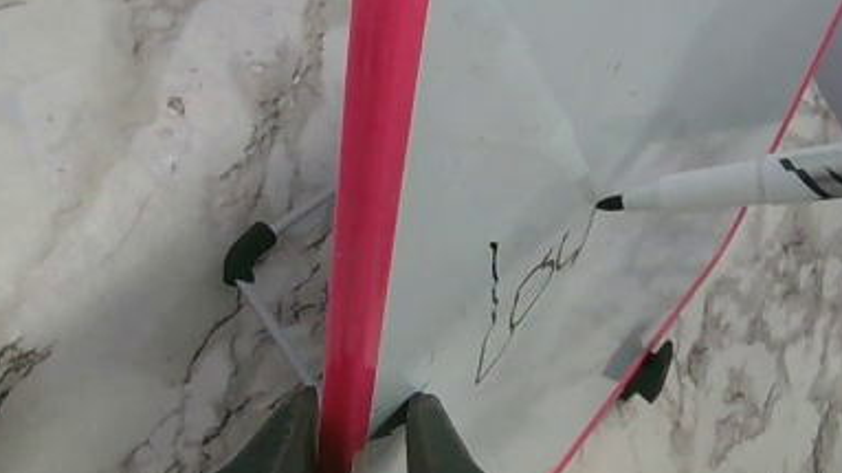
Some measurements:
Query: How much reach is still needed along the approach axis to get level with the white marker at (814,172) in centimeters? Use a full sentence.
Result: Measured along the approach axis, the fingertips are short of the white marker at (814,172) by 3.6cm.
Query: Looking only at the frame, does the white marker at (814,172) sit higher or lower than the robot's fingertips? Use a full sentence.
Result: The white marker at (814,172) is higher in the frame.
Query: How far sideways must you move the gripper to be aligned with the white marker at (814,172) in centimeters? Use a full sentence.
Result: I need to move sideways to line up with the white marker at (814,172), and the move is 8.1cm right.
